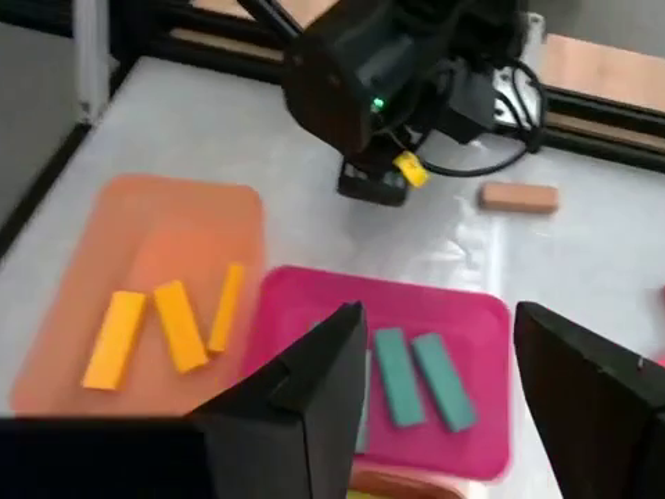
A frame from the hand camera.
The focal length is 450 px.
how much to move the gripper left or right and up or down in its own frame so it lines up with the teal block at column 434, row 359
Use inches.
0.9 in right, 6.2 in down
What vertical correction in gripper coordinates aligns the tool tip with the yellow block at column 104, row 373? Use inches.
5.9 in down
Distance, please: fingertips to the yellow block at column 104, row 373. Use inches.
13.1 in
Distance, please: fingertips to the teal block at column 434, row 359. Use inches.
10.6 in
